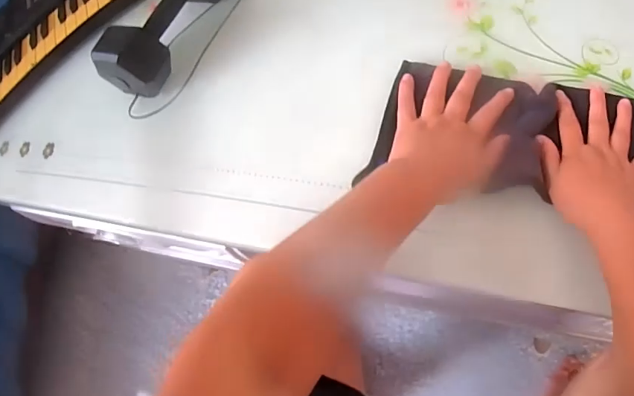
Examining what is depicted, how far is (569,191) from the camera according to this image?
0.395m

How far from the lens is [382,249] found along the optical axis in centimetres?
38.3

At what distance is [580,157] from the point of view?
400 mm

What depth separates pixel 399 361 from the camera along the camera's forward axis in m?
0.845

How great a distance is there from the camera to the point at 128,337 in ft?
3.443

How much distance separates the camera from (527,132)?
440 mm

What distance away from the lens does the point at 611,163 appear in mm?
388

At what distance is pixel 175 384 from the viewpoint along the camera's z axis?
0.783 ft

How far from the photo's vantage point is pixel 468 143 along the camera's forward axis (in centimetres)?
43.6
